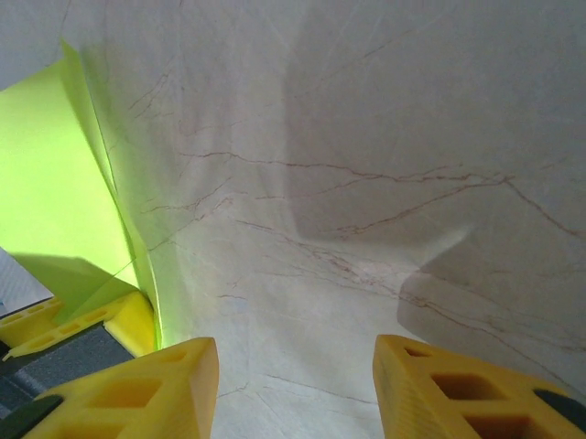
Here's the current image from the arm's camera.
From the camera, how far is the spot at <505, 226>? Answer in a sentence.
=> The z-distance from the camera to the spot at <505, 226> is 7.4 centimeters.
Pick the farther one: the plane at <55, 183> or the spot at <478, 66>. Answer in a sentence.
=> Out of the plane at <55, 183> and the spot at <478, 66>, the one further from the camera is the plane at <55, 183>.
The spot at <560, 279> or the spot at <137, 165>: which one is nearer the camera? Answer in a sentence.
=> Of the spot at <560, 279> and the spot at <137, 165>, the shallower in depth is the spot at <560, 279>.
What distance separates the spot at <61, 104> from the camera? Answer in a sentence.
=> The distance between the lens and the spot at <61, 104> is 15.9 centimeters.
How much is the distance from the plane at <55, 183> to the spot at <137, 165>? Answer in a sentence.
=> The plane at <55, 183> and the spot at <137, 165> sit about 5.2 centimeters from each other.
